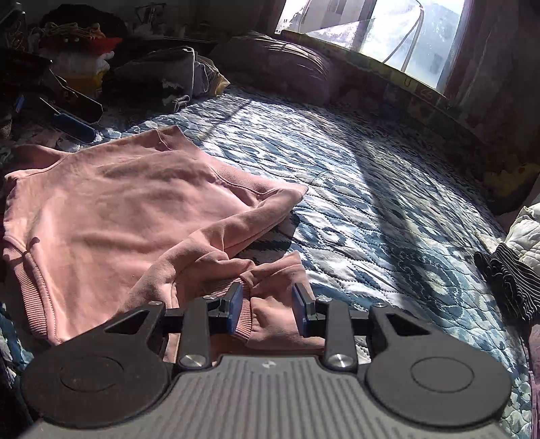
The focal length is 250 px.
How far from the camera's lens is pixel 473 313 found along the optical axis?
28.9 centimetres

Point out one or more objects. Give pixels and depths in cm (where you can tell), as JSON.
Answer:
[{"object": "window ledge", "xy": [396, 74]}, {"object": "blue patterned quilt", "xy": [371, 209], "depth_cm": 42.3}, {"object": "pink sweatshirt", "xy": [111, 209], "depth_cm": 24.8}]

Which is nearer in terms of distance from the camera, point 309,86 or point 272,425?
point 272,425

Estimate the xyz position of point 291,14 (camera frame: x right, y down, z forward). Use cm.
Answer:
(18.2, -153.4, 131.0)

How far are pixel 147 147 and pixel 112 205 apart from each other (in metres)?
0.164

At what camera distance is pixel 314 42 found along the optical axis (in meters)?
1.352

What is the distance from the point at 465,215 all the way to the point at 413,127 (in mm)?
967

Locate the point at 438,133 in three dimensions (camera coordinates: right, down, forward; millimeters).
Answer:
(1119, -611, 1261)

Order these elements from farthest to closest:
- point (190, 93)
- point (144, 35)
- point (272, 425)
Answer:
point (144, 35)
point (190, 93)
point (272, 425)

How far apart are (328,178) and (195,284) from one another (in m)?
0.365

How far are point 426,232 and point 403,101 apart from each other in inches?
51.50

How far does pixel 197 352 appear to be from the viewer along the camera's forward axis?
6.0cm

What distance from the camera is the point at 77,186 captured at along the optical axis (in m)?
0.257

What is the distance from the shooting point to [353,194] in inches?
17.69

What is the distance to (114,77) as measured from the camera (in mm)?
503

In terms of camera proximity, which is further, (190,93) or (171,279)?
(190,93)

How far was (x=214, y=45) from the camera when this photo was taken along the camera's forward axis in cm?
138.5

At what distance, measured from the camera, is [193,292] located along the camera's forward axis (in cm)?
18.2
